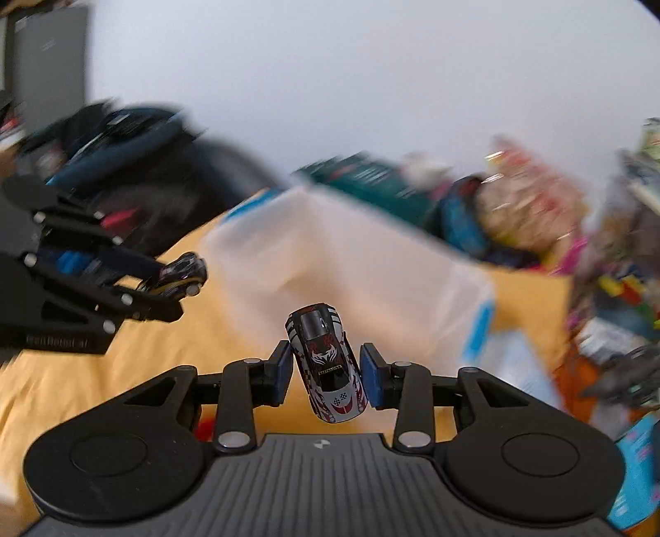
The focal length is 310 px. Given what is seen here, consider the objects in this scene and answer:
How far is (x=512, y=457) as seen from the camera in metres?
0.04

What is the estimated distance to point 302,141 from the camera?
0.83 meters

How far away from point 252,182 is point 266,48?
47.2 cm

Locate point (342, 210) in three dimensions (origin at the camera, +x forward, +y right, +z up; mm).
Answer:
(371, 16, 84)

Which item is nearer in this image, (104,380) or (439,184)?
(104,380)

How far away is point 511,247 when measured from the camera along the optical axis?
1.605ft

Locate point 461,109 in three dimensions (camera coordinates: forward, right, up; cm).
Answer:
(56.7, 29.5, 37.9)

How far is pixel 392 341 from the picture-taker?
401 millimetres

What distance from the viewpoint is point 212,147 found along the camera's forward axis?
40.39 inches

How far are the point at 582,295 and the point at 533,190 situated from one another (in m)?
0.28

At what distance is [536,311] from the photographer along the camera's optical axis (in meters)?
0.39

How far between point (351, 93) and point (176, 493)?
82.0 cm

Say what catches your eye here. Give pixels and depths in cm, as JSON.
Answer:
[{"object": "white bin", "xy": [351, 284], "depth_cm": 42.2}]

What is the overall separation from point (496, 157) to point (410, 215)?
252mm

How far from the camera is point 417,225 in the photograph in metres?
0.57

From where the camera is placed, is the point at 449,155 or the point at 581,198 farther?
the point at 449,155

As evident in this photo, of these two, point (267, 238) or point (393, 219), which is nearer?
point (267, 238)

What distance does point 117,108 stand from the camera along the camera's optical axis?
797 mm
